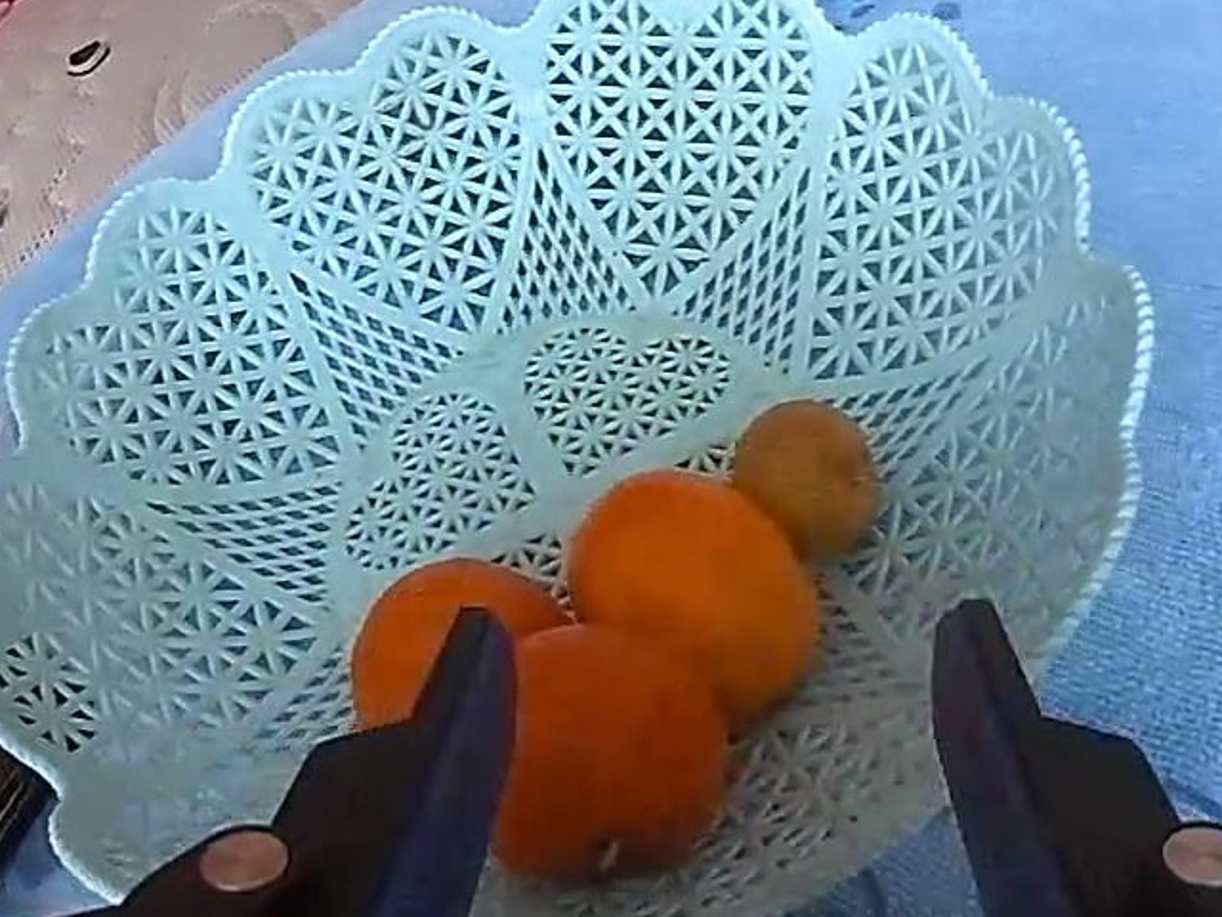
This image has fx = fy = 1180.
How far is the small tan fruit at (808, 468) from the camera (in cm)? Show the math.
Real size ≈ 2.8 cm
Edges: (758, 416), (868, 530)
Apparent size = √((868 − 758)² + (530 − 416)²) = 158 px
Depth = focal length × real size ÷ apparent size = 1180 × 2.8 ÷ 158 = 20.9 cm
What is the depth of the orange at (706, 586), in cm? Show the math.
Real size ≈ 4.3 cm
Edges: (591, 508), (812, 658)
Apparent size = √((812 − 591)² + (658 − 508)²) = 267 px
Depth = focal length × real size ÷ apparent size = 1180 × 4.3 ÷ 267 = 19.0 cm
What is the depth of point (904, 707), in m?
0.162
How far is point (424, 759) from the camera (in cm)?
9.2
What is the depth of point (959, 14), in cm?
31.3
